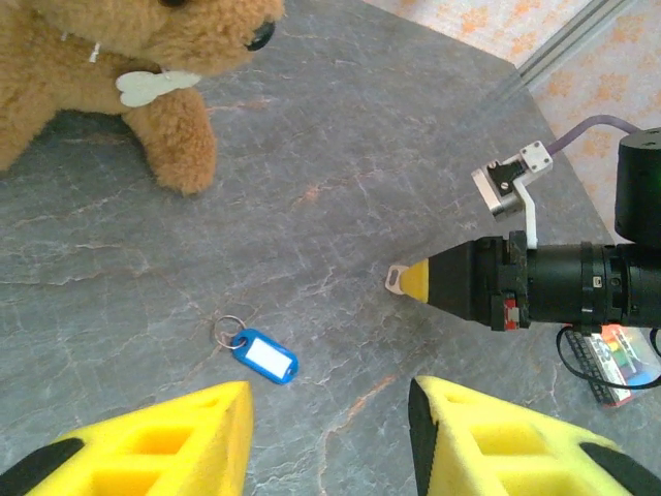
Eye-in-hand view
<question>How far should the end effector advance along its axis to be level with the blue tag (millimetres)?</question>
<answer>140 millimetres</answer>
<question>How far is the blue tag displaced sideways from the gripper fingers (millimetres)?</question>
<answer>left by 47 millimetres</answer>
